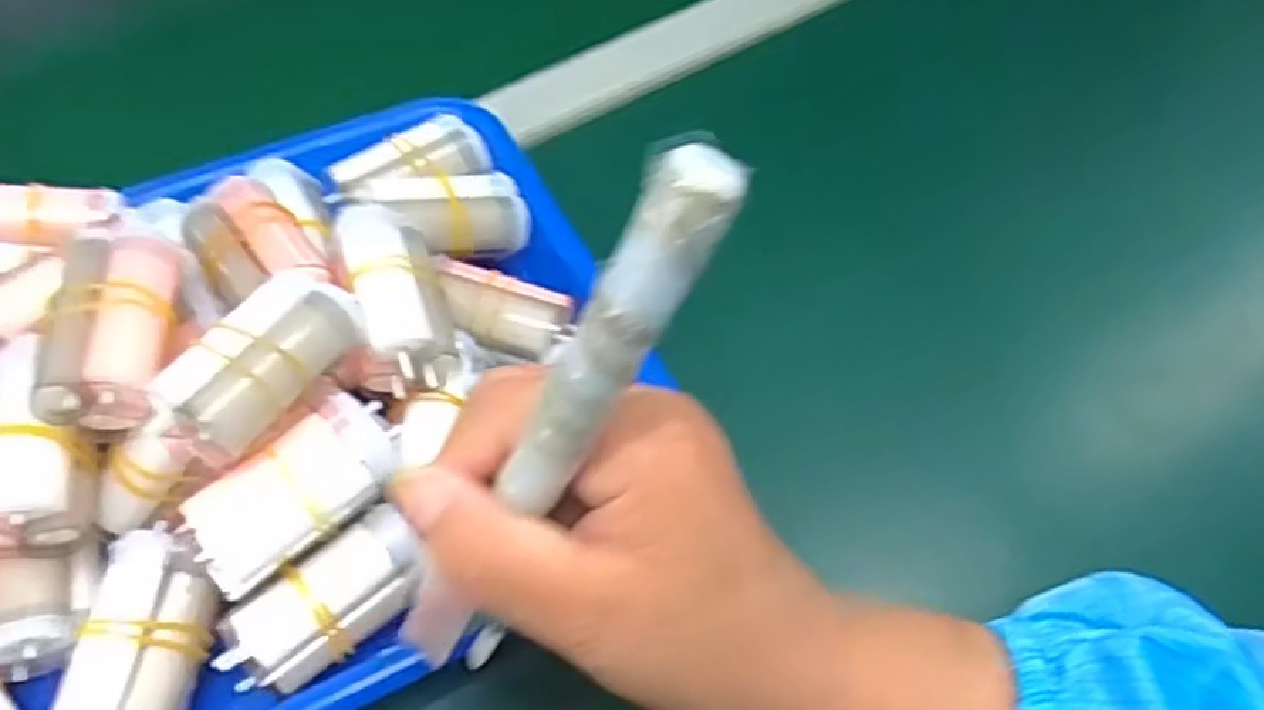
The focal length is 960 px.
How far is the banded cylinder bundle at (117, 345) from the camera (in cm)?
31.1
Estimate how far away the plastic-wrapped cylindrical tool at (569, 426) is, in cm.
22.4
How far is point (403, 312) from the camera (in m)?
0.336
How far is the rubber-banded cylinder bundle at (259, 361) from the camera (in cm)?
30.3
